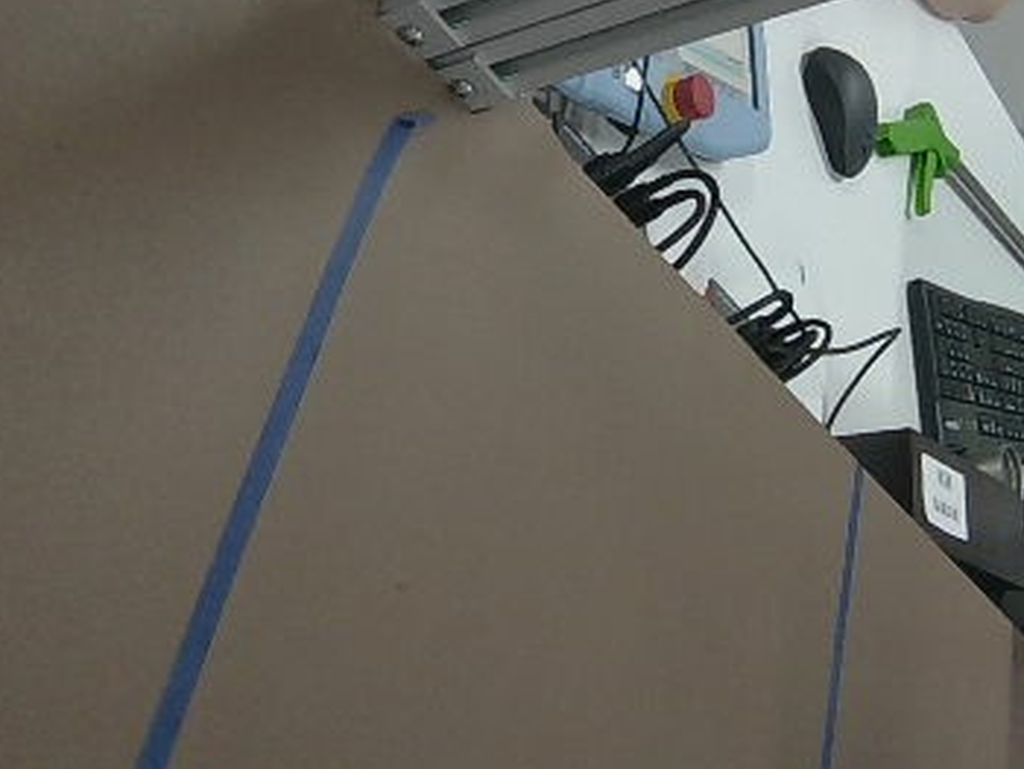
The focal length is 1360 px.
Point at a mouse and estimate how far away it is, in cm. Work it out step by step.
Pixel: (841, 92)
Edge pixels: (827, 47), (862, 168)
Span in the image = √((862 − 827)² + (168 − 47)²) = 126 px
Actual span ≈ 10.4 cm
Depth = focal length × actual span / span in the image = 1360 × 10.4 / 126 = 112.3 cm
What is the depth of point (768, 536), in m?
0.701
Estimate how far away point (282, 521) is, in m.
0.439
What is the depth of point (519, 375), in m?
0.556
